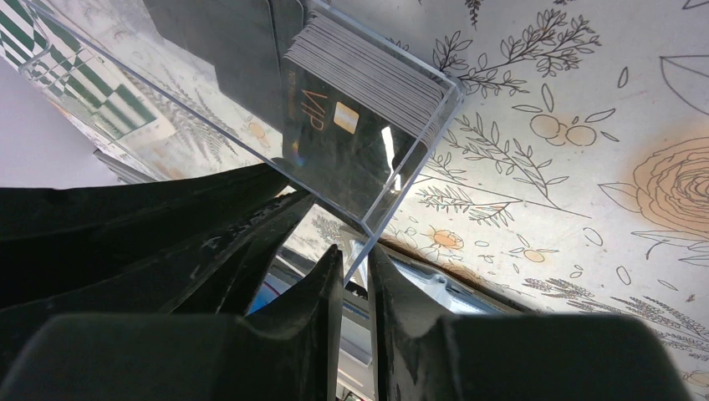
Question: Tell me: point column 399, row 54 or point column 253, row 83, which is nearer the camera?
Options: point column 253, row 83 | point column 399, row 54
Answer: point column 399, row 54

Question: I'd like to know which is nearer the camera: point column 682, row 89 or point column 452, row 112.
Options: point column 682, row 89 | point column 452, row 112
Answer: point column 682, row 89

Question: Please report the distance between the lens and point column 667, row 293.
Options: 5.5 inches | 19.4 inches | 10.3 inches
Answer: 5.5 inches

Question: What's the camera's distance to point column 532, row 308?
Options: 8.2 inches | 4.6 inches
Answer: 8.2 inches

Question: i need the depth for point column 201, row 142
Options: 11.9 inches | 22.1 inches
Answer: 11.9 inches

Question: How much is the distance from point column 452, row 112 to point column 682, row 89?
Options: 2.3 inches | 3.9 inches | 1.3 inches
Answer: 2.3 inches

